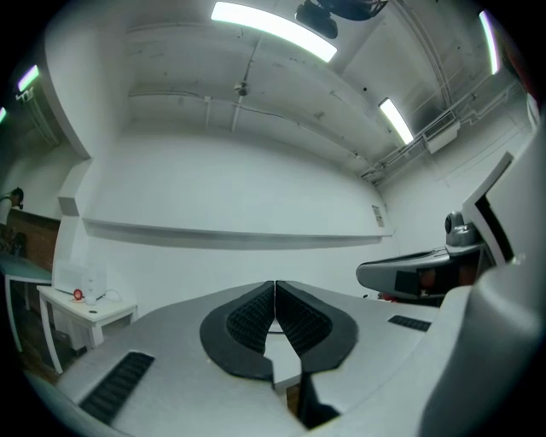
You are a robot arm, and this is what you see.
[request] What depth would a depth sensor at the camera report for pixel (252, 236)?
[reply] About 1.41 m.
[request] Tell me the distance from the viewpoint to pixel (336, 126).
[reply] About 1.93 m.
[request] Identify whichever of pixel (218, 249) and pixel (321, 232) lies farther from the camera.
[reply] Pixel (321, 232).
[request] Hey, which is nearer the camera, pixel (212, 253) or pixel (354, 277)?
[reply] Pixel (212, 253).
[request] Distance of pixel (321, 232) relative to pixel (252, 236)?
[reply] About 0.89 m.
